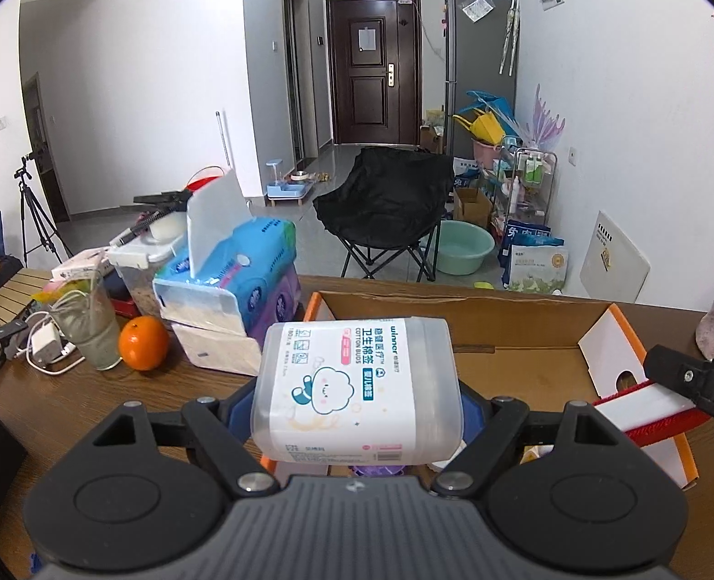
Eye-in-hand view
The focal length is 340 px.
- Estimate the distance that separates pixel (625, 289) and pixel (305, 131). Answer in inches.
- about 135.9 in
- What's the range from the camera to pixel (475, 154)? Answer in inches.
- about 95.0 in
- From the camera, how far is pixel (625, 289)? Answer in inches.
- about 35.7 in
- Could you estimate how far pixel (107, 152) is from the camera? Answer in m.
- about 2.490 m
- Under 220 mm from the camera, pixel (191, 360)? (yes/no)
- no
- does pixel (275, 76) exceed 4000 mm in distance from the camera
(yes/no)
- no
